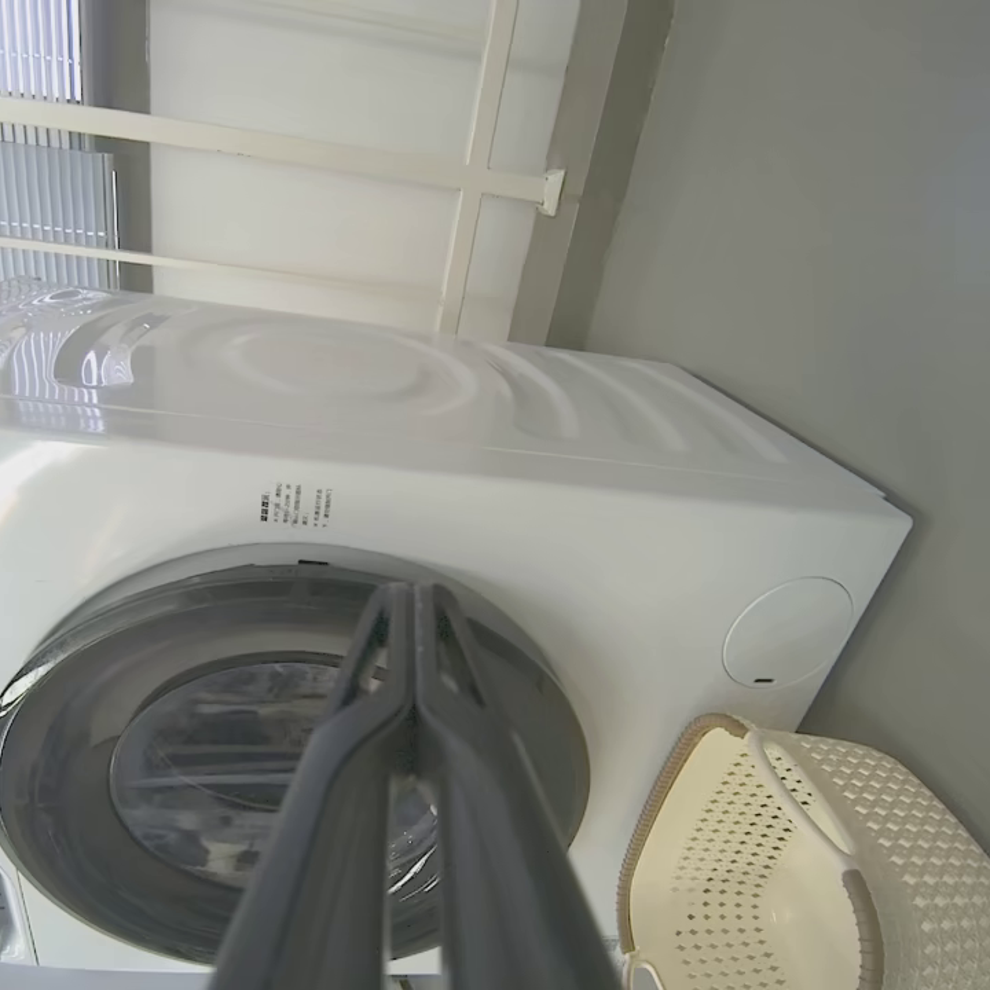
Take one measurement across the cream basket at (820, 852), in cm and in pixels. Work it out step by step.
Physical size ≈ 25.4 cm
Edge pixels: (627, 852), (983, 852)
Apparent size = 983 - 627 = 356 px
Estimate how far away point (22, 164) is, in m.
1.088
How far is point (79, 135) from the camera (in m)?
1.075
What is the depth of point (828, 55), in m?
0.615
